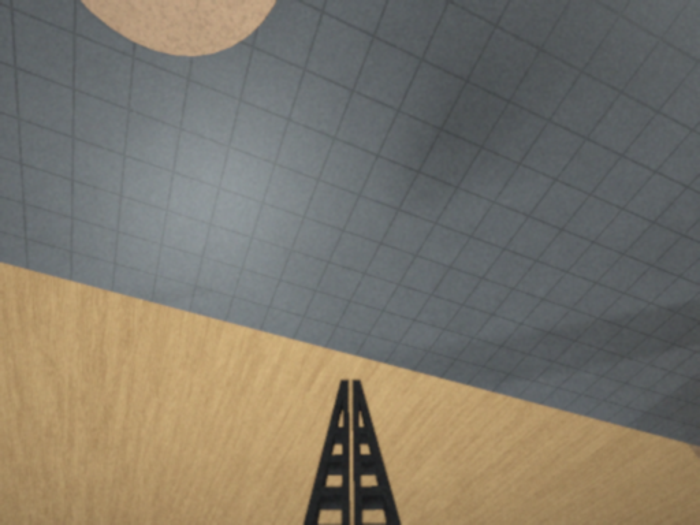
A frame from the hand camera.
Input: Estimate, in the real 3D scene, the distance from the spot at [45, 383] to the spot at [136, 524]. I need it in cm.
Output: It comes to 99 centimetres.
Input: Estimate, in the real 3D scene, the distance from the spot at [37, 472] to the spot at [553, 447]. I need it in cm.
Output: It comes to 200 centimetres.
Input: Estimate, in the real 3D scene, the distance from the spot at [321, 62] to the spot at [51, 190]. I need it in cm.
Output: It comes to 15 centimetres.
Input: Which sits in front relative to the camera, the spot at [51, 190] or the spot at [45, 383]?
Output: That's the spot at [51, 190].
Input: Which is the far one, the spot at [553, 447] or the spot at [321, 62]?
Output: That would be the spot at [553, 447].
Input: Is the spot at [189, 447] located more distant from the camera compared to the spot at [136, 524]? (yes/no)
Output: no
Input: Depth estimate for the spot at [37, 472], please. I need it in cm.
Output: The depth is 150 centimetres.
